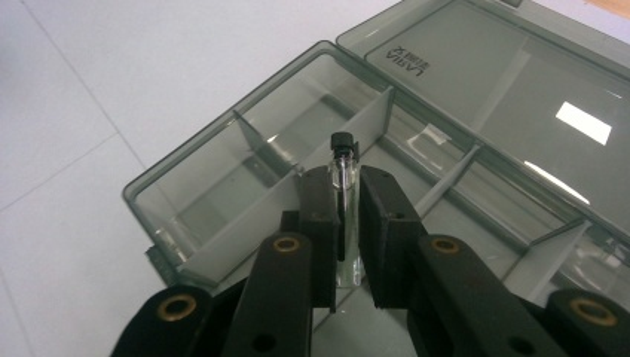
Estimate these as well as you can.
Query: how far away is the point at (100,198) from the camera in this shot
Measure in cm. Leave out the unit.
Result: 19.2
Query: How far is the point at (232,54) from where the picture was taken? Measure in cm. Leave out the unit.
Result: 23.5
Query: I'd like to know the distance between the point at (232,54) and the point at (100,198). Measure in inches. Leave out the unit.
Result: 5.1
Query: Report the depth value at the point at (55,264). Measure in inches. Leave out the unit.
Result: 6.9
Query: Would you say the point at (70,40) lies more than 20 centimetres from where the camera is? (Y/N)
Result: Y.
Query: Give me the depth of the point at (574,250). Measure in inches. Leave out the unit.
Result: 6.1
